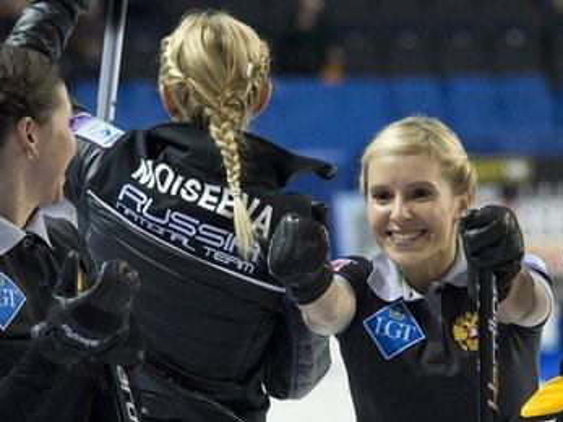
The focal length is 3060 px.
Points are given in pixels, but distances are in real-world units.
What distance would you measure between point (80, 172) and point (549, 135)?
1630cm

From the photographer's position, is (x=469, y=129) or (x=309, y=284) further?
(x=469, y=129)

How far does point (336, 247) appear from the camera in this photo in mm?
21778

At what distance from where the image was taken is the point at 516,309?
22.9ft

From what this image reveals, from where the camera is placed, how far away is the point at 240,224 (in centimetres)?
674

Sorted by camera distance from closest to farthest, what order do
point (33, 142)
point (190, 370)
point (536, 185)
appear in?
point (33, 142) → point (190, 370) → point (536, 185)

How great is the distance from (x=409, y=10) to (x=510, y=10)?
1074 mm

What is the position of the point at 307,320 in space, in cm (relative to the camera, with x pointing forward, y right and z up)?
(682, 6, -24)

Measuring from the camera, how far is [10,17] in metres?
24.3

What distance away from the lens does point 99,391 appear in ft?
19.3

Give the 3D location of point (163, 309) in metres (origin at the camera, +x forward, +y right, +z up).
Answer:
(7.09, -0.27, -0.23)

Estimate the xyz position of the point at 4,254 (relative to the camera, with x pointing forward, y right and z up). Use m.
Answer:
(5.78, -0.52, -0.08)

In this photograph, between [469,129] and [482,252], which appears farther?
[469,129]

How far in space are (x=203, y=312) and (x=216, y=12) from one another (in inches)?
32.2

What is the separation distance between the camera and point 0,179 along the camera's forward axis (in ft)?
19.1

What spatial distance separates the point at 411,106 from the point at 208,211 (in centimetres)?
1687

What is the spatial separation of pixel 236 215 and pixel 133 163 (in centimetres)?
49

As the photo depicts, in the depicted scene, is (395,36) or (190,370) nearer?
(190,370)

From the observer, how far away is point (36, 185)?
19.3ft

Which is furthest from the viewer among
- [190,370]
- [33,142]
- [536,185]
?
[536,185]

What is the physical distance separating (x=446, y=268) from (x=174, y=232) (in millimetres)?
738

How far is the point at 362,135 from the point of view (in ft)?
76.3

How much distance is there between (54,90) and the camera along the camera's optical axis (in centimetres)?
586
